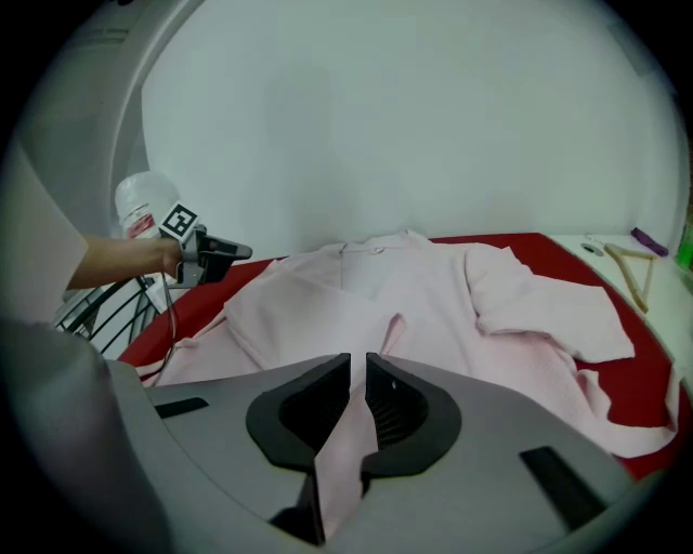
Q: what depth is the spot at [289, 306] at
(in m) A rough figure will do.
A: roughly 0.24m
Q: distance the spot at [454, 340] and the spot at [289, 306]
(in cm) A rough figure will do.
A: roughly 22cm
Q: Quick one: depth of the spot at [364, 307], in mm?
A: roughly 205mm
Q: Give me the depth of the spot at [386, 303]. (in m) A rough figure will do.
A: roughly 0.21m
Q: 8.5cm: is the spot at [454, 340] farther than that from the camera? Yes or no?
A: yes
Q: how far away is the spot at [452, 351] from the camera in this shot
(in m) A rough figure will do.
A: roughly 0.13m
